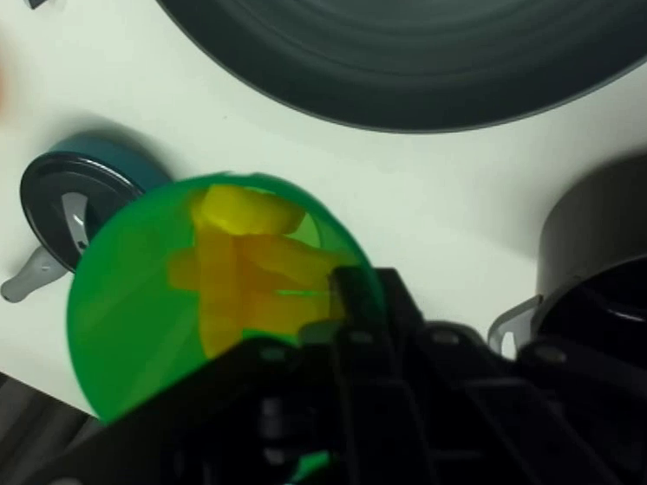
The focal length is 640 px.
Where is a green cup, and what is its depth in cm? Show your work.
Pixel: (139, 321)
Opposite edges: (66, 332), (339, 222)
Apparent size = √((339 − 66)² + (332 − 222)²) = 294 px
Real size ≈ 7.8 cm
Depth = focal length × real size / apparent size = 640 × 7.8 / 294 = 17.0 cm
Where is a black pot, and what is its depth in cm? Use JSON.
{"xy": [643, 210], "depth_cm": 25.4}
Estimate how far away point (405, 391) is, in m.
0.10
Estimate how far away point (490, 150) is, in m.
0.31
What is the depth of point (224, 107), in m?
0.34
